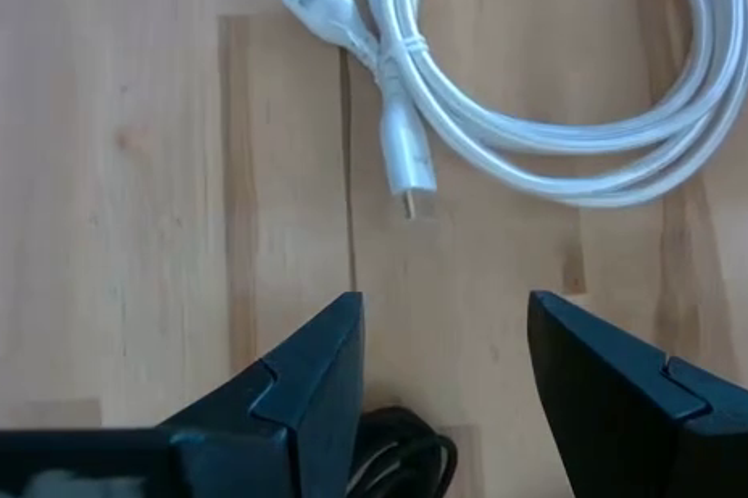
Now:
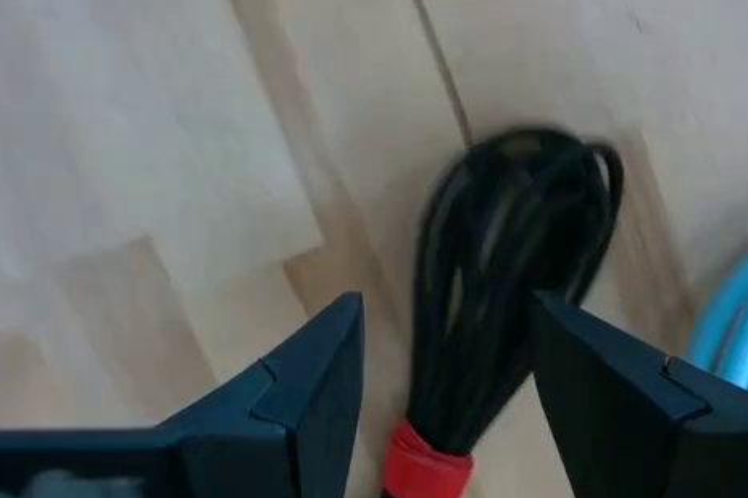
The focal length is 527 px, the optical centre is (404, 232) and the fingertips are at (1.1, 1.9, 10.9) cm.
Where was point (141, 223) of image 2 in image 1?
[95, 386]
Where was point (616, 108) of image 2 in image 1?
[468, 411]
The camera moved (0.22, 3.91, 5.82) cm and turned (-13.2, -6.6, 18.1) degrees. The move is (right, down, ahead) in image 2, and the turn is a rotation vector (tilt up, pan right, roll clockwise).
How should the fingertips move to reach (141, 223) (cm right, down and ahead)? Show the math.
Same point in image 1: (95, 386)
Lens distortion: small
Without the rotation = (95, 386) rotated by (13.2, 6.6, -18.1) degrees = (222, 327)
Shift in y = 327 − 223 = 104 px
Pixels from centre = 327 − 232 = 95 px
Depth = (focal length × move down − pixels from centre × move ahead) / shift = (527 × 3.91 − 95 × 5.82) / 104 = (2060.57 − 552.9) / 104 = 1507.67 / 104 = 14.5 cm
Right of the camera = (x − centre x) × depth / focal length = (141 − 404) × 14.5 / 527 = -7.2 cm
Down from the camera = (y − centre y) × depth / focal length = (223 − 232) × 14.5 / 527 = -0.2 cm
From the fingertips = (right, down, depth) − fingertips = (-7.2, -0.2, 14.5) − (1.1, 1.9, 10.9) = (-8.3, -2.1, 3.6) cm
Would the fingertips close on that exact spot? no
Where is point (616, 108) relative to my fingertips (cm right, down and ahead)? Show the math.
Same point in image 1: (468, 411)
Lens distortion: small
Without the rotation = (468, 411) rotated by (13.2, 6.6, -18.1) degrees = (559, 251)
Shift in y = 251 − 108 = 143 px
Pixels from centre = 251 − 232 = 19 px
Depth = (focal length × move down − pixels from centre × move ahead) / shift = (527 × 3.91 − 19 × 5.82) / 143 = (2060.57 − 110.58) / 143 = 1949.99 / 143 = 13.6 cm
Right of the camera = (x − centre x) × depth / focal length = (616 − 404) × 13.6 / 527 = 5.5 cm
Down from the camera = (y − centre y) × depth / focal length = (108 − 232) × 13.6 / 527 = -3.2 cm
From the fingertips = (right, down, depth) − fingertips = (5.5, -3.2, 13.6) − (1.1, 1.9, 10.9) = (4.4, -5.1, 2.7) cm
Would the fingertips close on that exact spot? no
